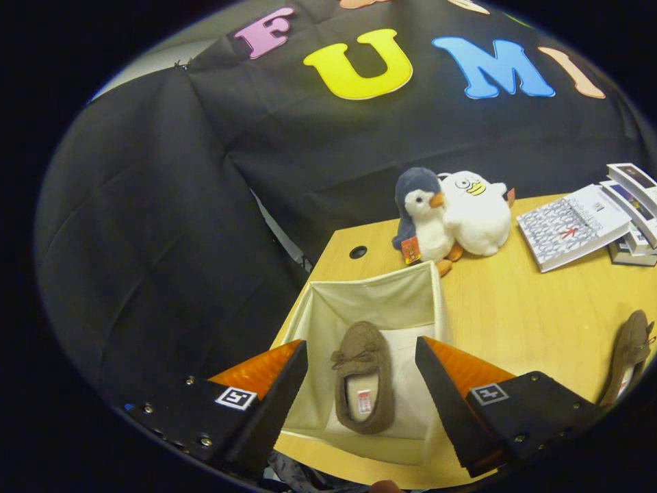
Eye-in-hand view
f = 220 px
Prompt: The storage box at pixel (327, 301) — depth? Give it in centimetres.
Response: 34.0 centimetres or so.

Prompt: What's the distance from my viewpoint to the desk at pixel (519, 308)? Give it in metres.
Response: Estimated at 0.262 metres.

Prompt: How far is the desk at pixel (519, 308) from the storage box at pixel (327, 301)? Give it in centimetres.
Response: About 32.8 centimetres apart.

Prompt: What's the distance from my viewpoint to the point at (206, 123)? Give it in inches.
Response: I'd say 26.1 inches.

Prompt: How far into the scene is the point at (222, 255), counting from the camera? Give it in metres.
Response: Roughly 0.729 metres.

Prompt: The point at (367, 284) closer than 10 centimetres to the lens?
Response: No.

